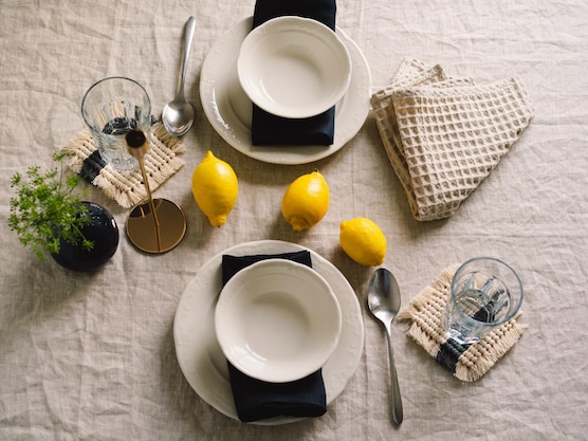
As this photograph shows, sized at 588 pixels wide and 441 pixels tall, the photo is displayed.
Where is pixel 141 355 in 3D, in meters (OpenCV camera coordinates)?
(-0.25, 0.22, 0.98)

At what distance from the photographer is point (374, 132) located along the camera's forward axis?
1146 millimetres

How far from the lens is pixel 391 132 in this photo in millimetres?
1122

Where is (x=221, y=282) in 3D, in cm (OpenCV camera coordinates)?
(-12, 10, 99)

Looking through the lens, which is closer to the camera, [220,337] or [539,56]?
[220,337]

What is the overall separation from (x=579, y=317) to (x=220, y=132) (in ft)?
2.35

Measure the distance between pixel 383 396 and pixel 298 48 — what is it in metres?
0.65

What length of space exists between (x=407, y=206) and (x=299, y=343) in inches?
13.1

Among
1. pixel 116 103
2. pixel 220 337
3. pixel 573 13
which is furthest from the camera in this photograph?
pixel 573 13

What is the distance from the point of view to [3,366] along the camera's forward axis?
3.16ft

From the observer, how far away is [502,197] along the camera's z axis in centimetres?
112

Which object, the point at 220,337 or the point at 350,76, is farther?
the point at 350,76

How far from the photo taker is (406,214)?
1.09 m

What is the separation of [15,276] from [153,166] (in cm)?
30

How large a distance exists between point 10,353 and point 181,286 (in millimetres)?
290

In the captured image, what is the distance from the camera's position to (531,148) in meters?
1.16

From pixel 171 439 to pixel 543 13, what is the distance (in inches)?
44.4

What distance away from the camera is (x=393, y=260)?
1060 millimetres

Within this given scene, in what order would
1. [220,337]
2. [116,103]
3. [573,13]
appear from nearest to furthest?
[220,337] → [116,103] → [573,13]

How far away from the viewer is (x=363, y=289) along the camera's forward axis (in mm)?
1031

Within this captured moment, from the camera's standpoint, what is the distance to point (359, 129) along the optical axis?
111 cm

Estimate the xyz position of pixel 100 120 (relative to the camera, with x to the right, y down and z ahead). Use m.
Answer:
(-0.34, -0.18, 1.07)
